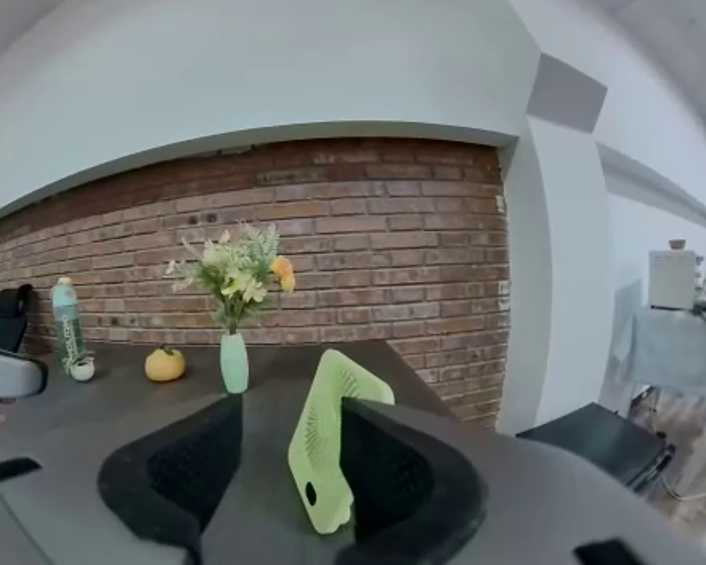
(1) Compare the depth of point (x=384, y=195) and point (x=244, y=270). Which is farther?
Solution: point (x=384, y=195)
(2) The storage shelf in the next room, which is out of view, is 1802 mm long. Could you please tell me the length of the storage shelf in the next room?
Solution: The storage shelf in the next room is 1802 mm long.
(3) The spot at pixel (x=326, y=440): less than 0.1 m from camera?
Solution: no
(4) Depth of point (x=109, y=259) from the viewer, in m? No need to be exact.
Solution: 0.63
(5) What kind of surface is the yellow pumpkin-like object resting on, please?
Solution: A dark tabletop.
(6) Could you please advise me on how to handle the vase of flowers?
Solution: Please grip the vase gently around its body and keep it upright, so that it doesn't tip and the flowers aren't crushed.
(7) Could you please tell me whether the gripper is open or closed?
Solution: The gripper is open, with a clear gap between its two black fingers.
(8) Give me the depth of point (x=374, y=161). (in m) No need to be exact.
Solution: 0.79
